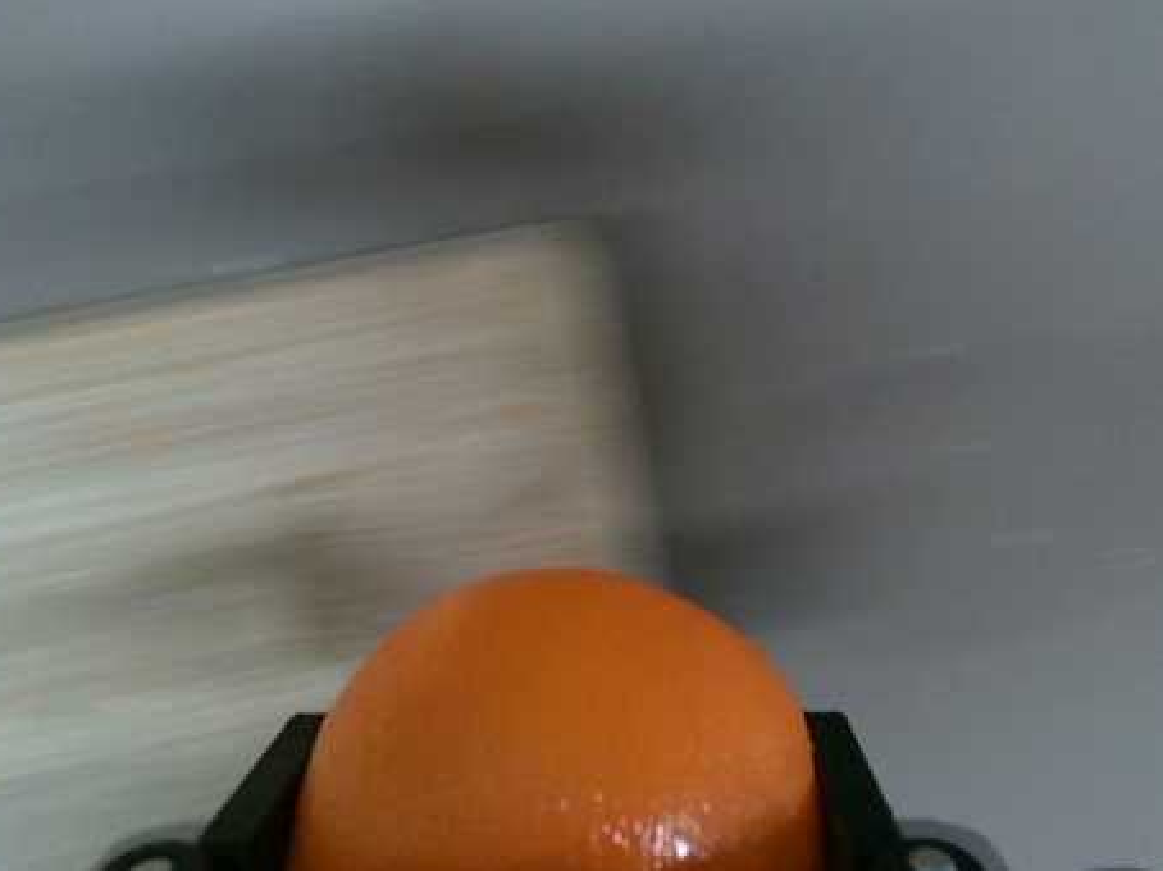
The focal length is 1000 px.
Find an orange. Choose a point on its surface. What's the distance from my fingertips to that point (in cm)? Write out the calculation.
Where the fingertips would meet: pixel (568, 749), depth ≈ 16.4 cm
Orange: pixel (562, 780), depth ≈ 11.2 cm
Ahead = object depth − fingertip depth = 11.2 − 16.4 = -5.2 cm
Right of the fingertips ≈ 0.3 cm
Down from the fingertips ≈ -1.6 cm
Distance = √(ahead² + right² + down²) = √((-5.2)² + 0.3² + (-1.6)²) = 5.4 cm
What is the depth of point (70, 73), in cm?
16.3
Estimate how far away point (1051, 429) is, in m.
0.218
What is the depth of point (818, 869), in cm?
12.1
